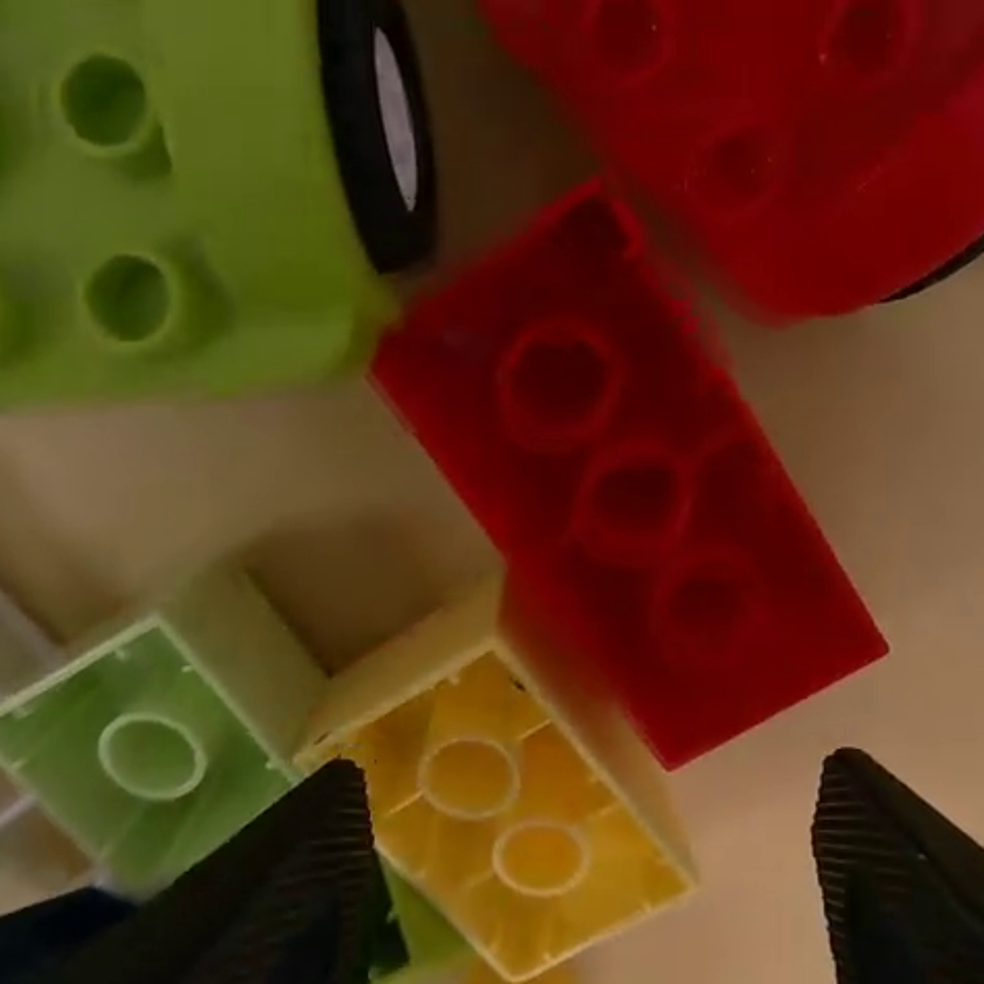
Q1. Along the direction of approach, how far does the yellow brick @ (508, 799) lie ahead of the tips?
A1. 10 mm.

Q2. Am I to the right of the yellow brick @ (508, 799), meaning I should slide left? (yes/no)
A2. Yes.

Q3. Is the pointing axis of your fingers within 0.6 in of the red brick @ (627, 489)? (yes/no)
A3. No.

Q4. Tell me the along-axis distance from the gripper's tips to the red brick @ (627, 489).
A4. 17 mm.

